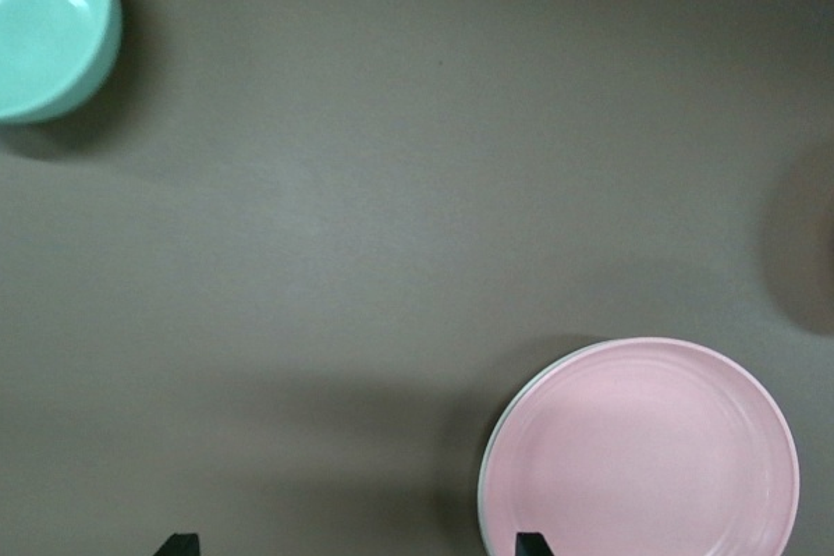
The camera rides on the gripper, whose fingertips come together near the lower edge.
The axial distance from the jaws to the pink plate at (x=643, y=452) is 0.189 m.
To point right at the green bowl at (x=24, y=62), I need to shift 0.205 m left and 0.211 m up.
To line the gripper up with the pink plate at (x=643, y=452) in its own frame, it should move 0.176 m right and 0.028 m down.
